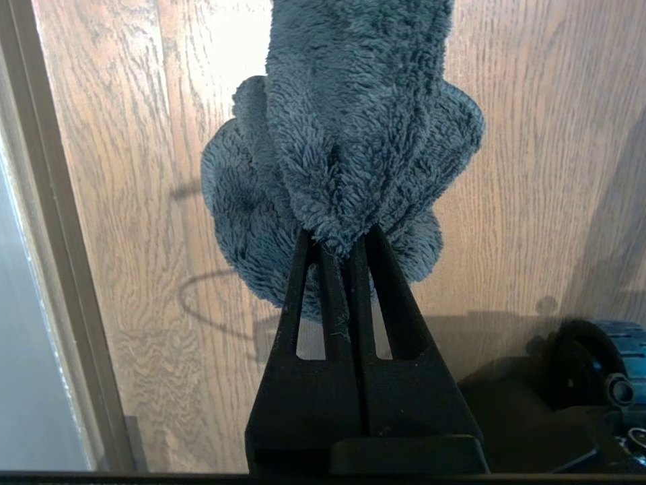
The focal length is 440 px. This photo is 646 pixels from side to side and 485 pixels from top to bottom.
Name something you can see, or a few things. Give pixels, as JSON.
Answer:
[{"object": "cloth", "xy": [341, 135]}]

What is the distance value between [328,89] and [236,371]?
0.549m

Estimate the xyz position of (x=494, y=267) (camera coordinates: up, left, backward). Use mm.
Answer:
(-32, -214, -557)

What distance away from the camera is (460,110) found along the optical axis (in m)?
0.141

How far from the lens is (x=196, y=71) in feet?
1.474

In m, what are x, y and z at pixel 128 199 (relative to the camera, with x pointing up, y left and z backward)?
(0.050, 0.226, -0.502)

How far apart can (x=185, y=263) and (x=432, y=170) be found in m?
0.449

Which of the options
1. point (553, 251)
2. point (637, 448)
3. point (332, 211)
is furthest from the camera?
point (553, 251)

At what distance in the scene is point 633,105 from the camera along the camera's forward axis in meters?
0.483

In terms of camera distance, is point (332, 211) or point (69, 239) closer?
point (332, 211)

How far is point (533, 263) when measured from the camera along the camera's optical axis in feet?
1.824

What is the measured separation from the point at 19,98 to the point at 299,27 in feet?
1.315

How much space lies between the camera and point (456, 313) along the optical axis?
0.583 metres

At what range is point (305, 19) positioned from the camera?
0.405 feet

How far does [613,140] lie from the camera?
498 millimetres

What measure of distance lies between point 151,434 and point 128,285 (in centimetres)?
26.3

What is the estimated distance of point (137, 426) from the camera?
0.647 meters

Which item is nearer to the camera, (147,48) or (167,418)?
(147,48)
